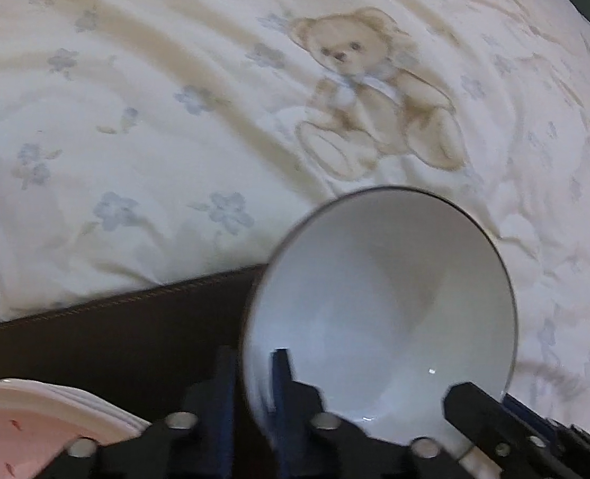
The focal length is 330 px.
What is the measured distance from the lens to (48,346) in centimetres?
12.2

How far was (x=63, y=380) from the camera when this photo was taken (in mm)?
120

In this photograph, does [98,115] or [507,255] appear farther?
[507,255]

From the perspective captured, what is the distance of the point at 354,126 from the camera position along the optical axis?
183 millimetres

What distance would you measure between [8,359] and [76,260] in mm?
70

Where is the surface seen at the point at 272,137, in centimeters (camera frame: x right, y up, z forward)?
(-1.1, 5.5, 16.9)

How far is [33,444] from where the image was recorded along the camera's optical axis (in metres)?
0.089

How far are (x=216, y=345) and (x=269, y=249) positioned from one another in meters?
0.053

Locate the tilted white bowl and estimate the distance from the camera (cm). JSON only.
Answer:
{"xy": [376, 307], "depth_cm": 14.6}

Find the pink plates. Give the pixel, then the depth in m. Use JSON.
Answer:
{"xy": [0, 444], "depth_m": 0.081}

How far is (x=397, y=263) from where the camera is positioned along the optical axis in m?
0.146

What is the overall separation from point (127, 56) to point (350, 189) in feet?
0.519

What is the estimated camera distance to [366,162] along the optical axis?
0.587ft

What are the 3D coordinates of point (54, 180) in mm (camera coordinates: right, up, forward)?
(-128, 37, 140)

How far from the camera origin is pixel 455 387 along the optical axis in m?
0.114

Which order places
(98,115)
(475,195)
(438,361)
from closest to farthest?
1. (438,361)
2. (98,115)
3. (475,195)

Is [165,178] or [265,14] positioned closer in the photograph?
[165,178]

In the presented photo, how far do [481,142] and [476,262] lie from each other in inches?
3.98

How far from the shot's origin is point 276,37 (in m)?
0.185
